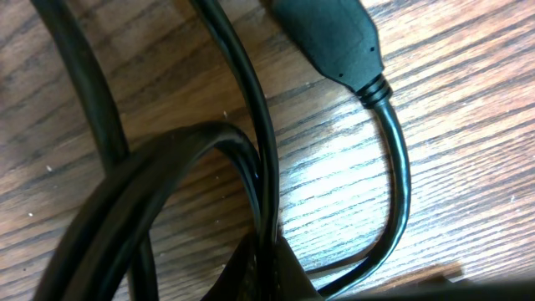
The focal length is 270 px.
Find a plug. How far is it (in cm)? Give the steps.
Pixel: (329, 26)
Edge pixels: (313, 64), (370, 18)
Size in the image = sqrt((370 - 313)^2 + (64 - 18)^2) = 73 px
Real size: about 1.7 cm
Distance = focal length * real size / size in the image = 270 * 1.7 / 73 = 6.3 cm
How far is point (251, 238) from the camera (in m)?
0.087
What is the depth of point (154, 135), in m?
0.077
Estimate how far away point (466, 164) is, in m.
0.087
